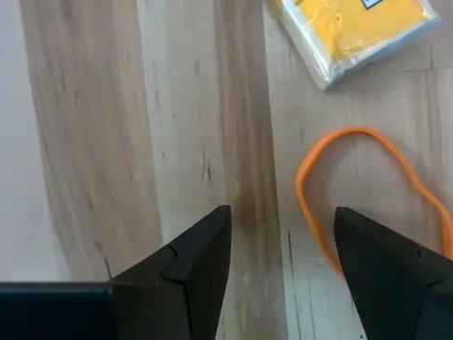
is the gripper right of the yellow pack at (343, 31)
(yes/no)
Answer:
No
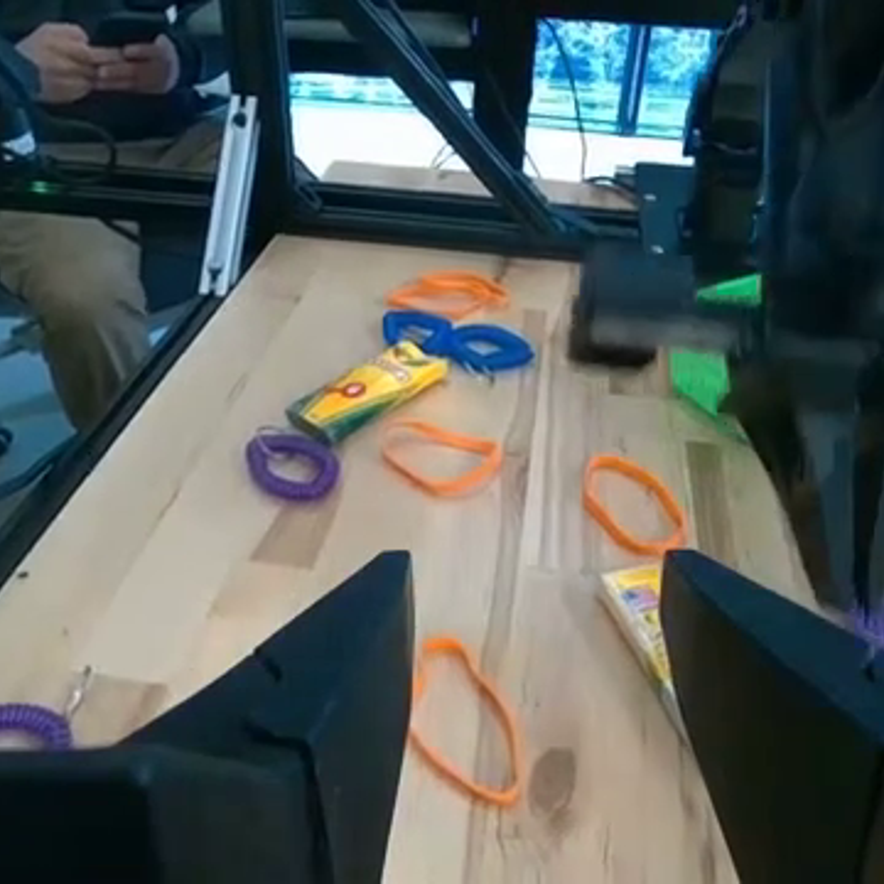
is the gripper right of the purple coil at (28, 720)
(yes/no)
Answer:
Yes
